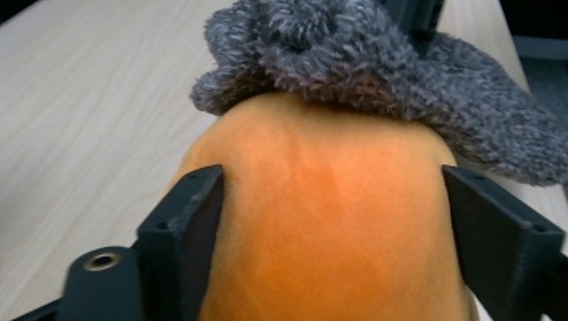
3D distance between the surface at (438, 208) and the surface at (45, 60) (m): 0.443
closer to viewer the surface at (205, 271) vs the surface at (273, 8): surface at (205, 271)
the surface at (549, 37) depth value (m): 1.093
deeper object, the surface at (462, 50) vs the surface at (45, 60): surface at (45, 60)
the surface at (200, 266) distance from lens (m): 0.077
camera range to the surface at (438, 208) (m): 0.085
